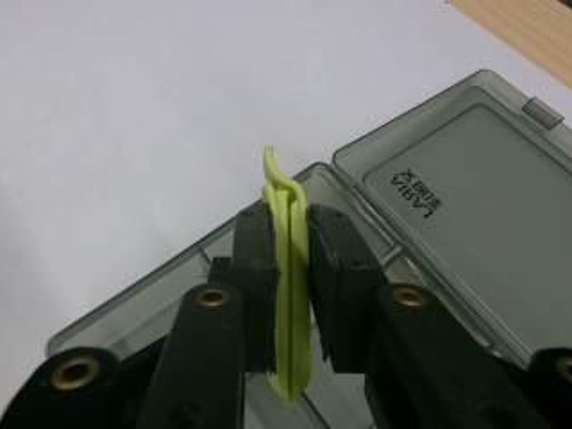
Q: what depth is the thin green strip at pixel (290, 295) at
Report lengths in centimetres.
A: 9 centimeters from the camera.
Q: If I drew a straight line from the thin green strip at pixel (290, 295) to the spot at pixel (549, 104), how long would it be? Report lengths in centimetres.
A: Estimated: 24 centimeters.
Q: Find the distance between the spot at pixel (56, 304) and the camera. Report lengths in centimetres.
A: About 17 centimeters from the camera.
Q: Depth to the spot at pixel (549, 104), please. Report lengths in centimetres.
A: I'd estimate 24 centimeters.
